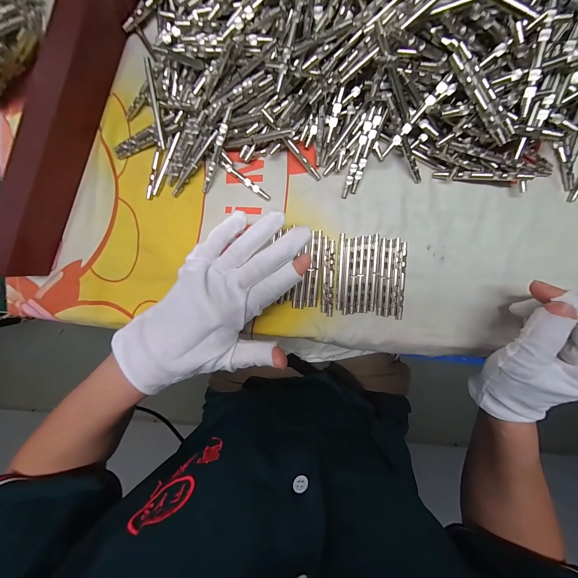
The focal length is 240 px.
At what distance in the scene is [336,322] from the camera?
0.743ft

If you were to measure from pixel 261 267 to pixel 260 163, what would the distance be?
0.101 meters

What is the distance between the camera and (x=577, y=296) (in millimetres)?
160

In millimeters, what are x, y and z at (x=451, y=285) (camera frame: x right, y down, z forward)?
(144, -3, 217)

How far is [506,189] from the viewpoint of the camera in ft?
0.667

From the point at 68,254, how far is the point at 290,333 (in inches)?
9.17

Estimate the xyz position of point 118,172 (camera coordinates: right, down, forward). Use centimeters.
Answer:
(-16.0, -10.9, 23.0)

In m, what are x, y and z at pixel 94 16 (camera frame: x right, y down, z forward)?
(-0.151, -0.211, 0.189)

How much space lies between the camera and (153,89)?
8.01 inches

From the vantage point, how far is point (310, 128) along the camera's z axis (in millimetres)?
205

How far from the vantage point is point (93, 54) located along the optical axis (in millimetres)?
199

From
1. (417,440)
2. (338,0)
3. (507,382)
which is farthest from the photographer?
(417,440)

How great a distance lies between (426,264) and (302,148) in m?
0.148

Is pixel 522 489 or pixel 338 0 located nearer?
pixel 338 0

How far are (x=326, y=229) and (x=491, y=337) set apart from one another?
0.573ft

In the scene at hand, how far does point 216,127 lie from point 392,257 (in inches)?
7.29

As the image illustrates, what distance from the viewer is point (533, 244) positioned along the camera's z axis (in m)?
0.206

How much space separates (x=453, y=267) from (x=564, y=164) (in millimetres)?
112

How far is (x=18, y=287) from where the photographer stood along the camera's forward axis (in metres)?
0.247

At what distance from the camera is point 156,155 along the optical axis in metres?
0.222

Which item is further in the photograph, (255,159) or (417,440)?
(417,440)

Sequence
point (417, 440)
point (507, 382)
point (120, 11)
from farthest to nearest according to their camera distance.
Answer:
point (417, 440)
point (120, 11)
point (507, 382)

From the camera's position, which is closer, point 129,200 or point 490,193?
point 490,193
